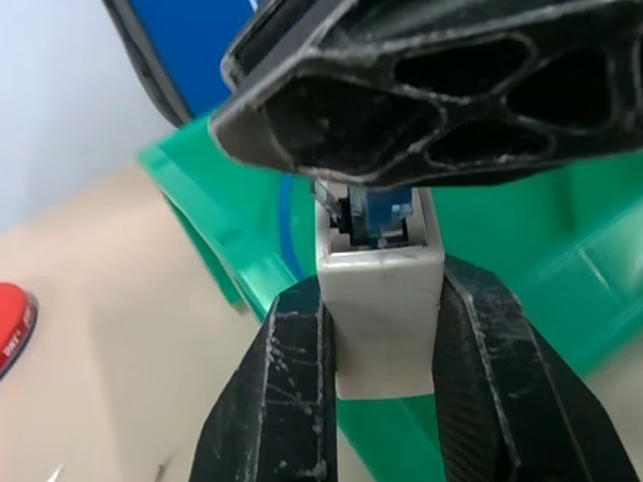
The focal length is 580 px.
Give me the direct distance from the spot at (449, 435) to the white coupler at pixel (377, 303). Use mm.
About 20 millimetres.
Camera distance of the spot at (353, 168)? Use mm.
About 63 millimetres.
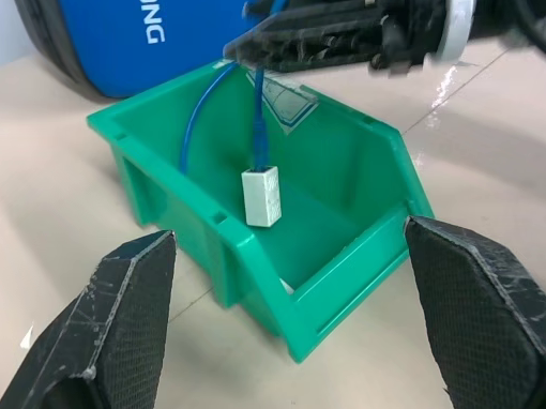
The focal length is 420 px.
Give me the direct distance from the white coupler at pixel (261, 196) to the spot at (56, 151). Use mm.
About 207 millimetres.
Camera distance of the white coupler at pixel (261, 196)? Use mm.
About 275 millimetres.
